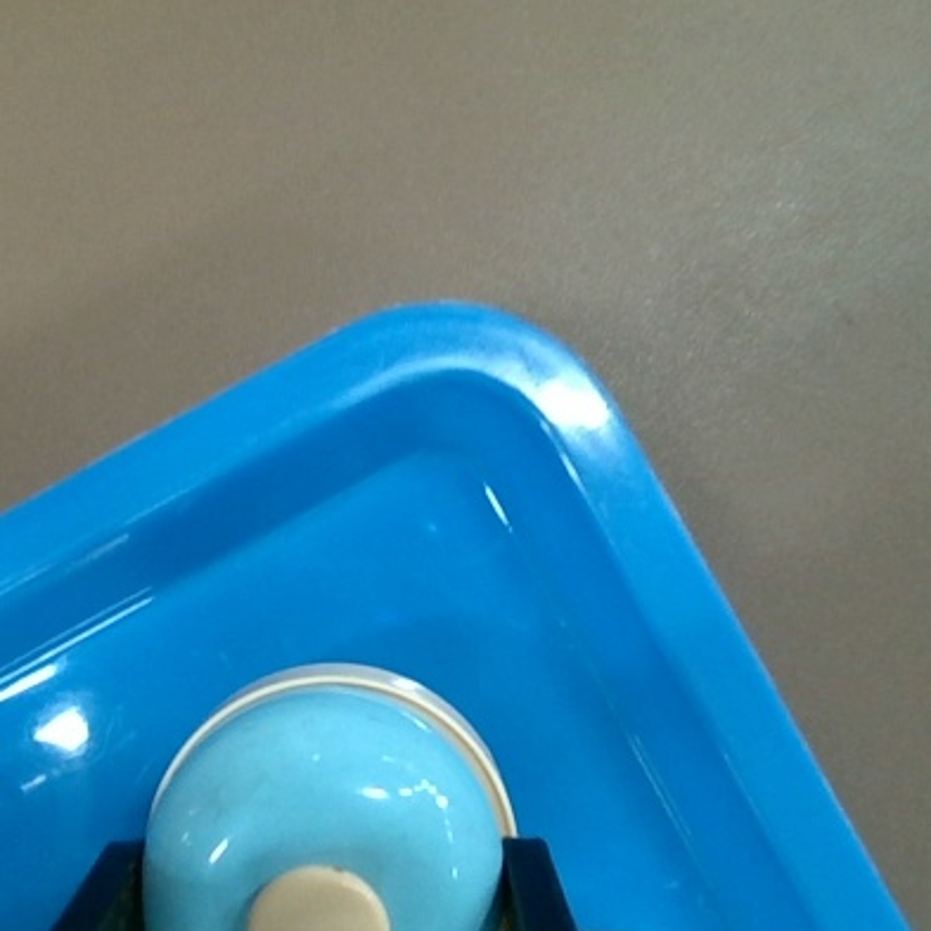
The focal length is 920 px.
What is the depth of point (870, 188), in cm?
20.1
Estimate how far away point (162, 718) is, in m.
0.200
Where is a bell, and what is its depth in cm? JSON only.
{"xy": [325, 899], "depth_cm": 12.3}
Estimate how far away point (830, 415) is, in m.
0.199
